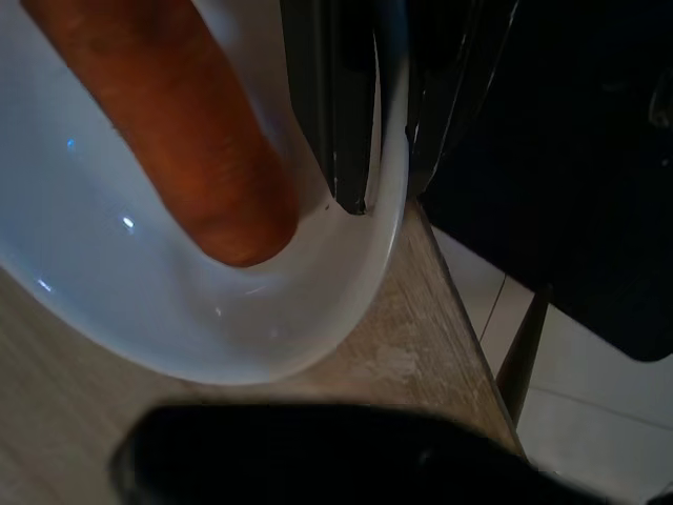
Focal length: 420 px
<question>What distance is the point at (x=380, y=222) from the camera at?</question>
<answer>Approx. 8.4 centimetres</answer>
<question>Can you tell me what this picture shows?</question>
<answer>A thick orange item, probably a carrot, lies in a white dish on a wooden surface, with dark gripper parts at the dish's rim and a pale tiled floor below.</answer>
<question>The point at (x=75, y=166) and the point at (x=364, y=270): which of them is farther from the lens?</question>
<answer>The point at (x=75, y=166)</answer>
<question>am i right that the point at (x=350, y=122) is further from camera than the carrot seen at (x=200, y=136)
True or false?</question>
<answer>False</answer>
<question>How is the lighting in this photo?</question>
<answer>Dim, with deep shadows</answer>
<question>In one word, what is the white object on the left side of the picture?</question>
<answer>Bowl</answer>
